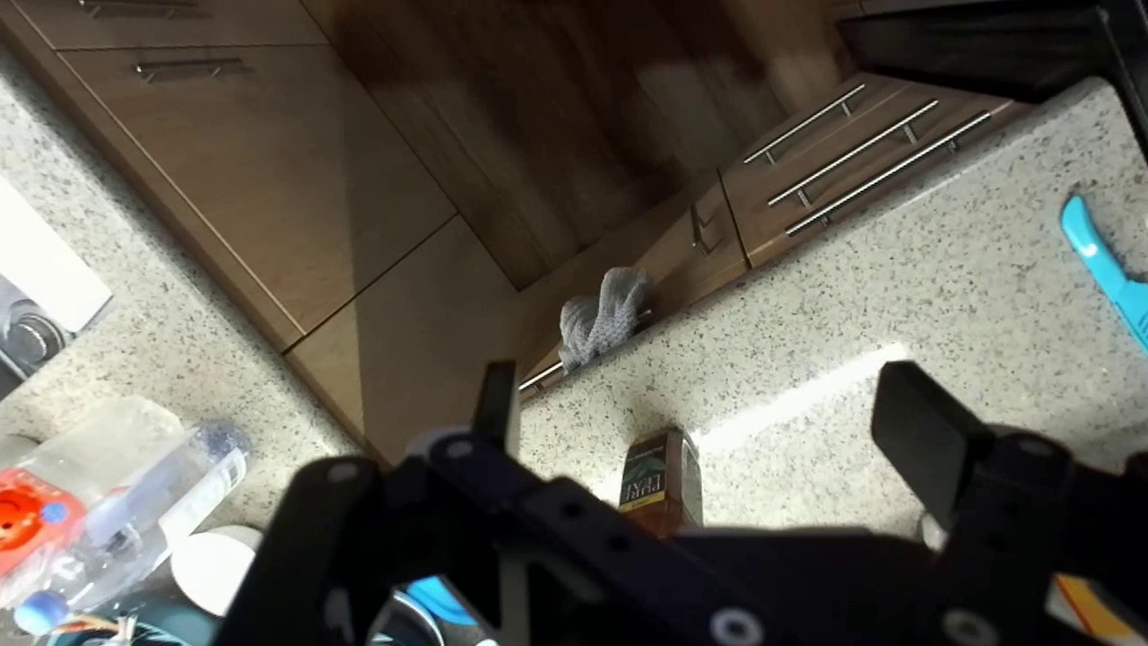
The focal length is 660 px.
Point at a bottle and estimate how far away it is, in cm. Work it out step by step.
Pixel: (105, 563)
Edges: (107, 503), (161, 563)
Apparent span = sqrt((161 - 107)^2 + (563 - 503)^2) = 81 px
Actual span: about 7.6 cm
Distance from the camera = focal length * actual span / apparent span = 660 * 7.6 / 81 = 61.9 cm
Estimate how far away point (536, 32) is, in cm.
131.0
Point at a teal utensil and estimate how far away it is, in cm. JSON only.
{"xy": [1106, 272], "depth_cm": 54.2}
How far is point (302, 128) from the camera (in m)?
1.054
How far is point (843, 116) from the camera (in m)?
0.970
